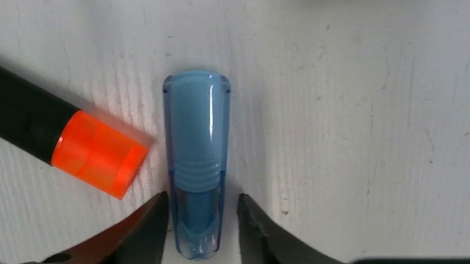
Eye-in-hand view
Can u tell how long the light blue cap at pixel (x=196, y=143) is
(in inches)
3.2 in
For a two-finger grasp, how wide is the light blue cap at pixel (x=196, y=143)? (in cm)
2.5 cm
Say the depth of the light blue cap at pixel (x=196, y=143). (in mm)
125 mm
